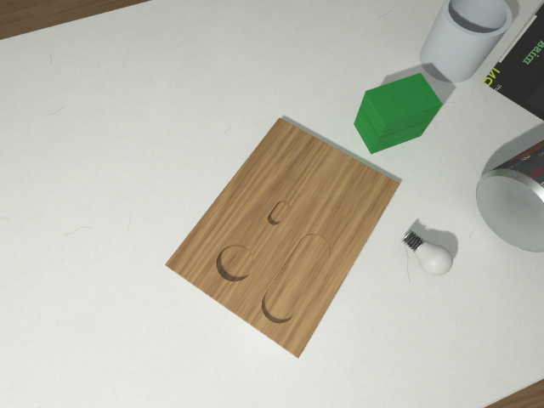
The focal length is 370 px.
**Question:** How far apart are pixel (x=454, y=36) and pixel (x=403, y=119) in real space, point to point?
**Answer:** 0.106 meters

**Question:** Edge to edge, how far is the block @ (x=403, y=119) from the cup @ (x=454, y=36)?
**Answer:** 0.054 meters

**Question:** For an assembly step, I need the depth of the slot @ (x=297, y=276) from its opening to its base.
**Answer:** 0.004 meters

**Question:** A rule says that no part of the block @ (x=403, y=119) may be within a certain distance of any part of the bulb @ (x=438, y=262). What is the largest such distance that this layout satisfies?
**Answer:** 0.084 meters

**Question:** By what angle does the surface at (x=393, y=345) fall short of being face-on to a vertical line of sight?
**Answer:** 0°

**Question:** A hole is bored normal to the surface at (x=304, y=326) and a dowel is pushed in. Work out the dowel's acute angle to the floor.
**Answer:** 90°

